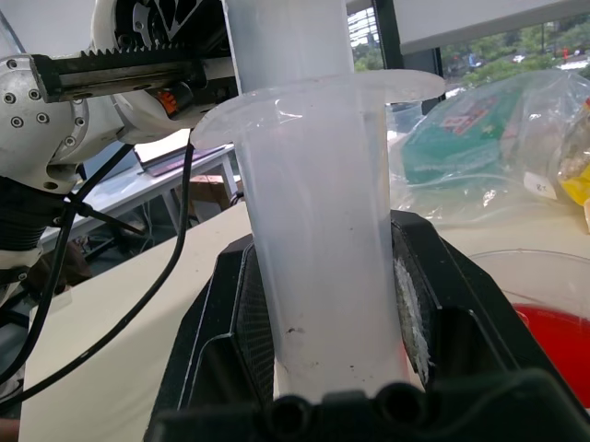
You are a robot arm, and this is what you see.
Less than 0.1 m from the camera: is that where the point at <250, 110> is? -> Yep.
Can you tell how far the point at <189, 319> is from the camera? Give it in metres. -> Estimated at 0.065 m.
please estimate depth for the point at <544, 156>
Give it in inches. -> The camera is 14.8 in from the point at <544, 156>.
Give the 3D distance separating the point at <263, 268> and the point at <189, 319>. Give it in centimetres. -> I'd say 2.2 cm.
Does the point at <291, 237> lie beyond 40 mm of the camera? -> Yep.
